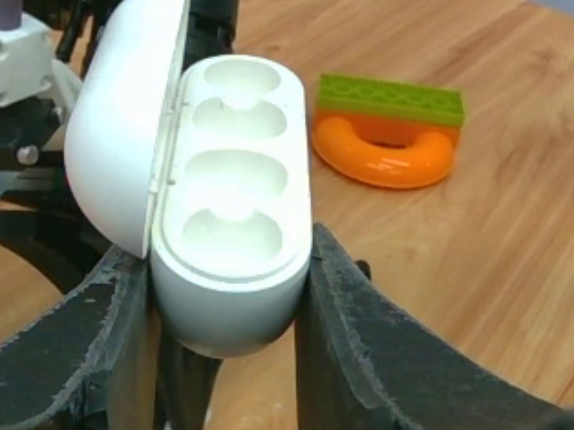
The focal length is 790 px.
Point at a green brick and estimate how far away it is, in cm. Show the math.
Pixel: (351, 94)
Endpoints: (319, 90), (462, 109)
Size in the image = sqrt((462 - 319)**2 + (109 - 90)**2) = 144 px
Actual size ~ 9.3 cm
Distance = focal length * actual size / size in the image = 790 * 9.3 / 144 = 51.0 cm
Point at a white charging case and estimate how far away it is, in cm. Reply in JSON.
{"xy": [205, 129], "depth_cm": 12.6}
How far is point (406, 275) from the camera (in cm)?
43.1
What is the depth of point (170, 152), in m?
0.12
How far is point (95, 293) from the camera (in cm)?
10.0
